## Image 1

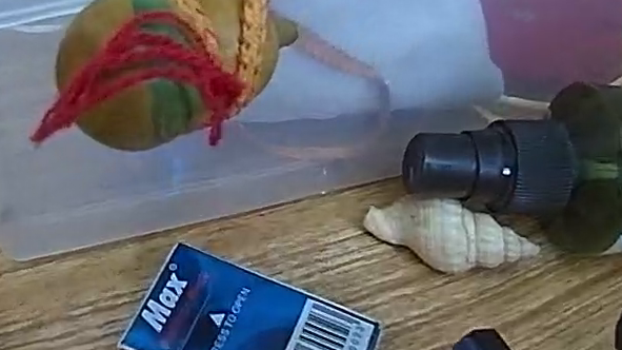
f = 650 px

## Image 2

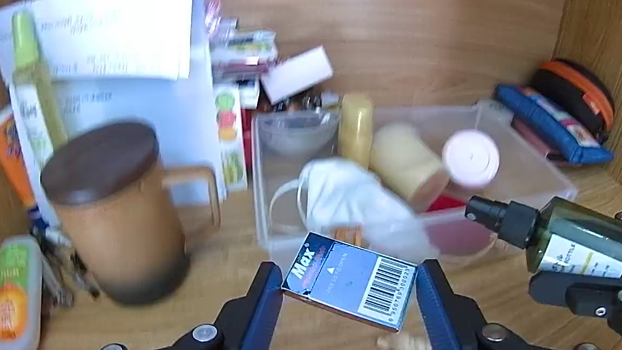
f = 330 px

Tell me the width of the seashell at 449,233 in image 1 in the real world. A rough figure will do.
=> 15 mm
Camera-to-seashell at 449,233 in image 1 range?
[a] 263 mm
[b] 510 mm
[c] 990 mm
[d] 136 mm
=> d
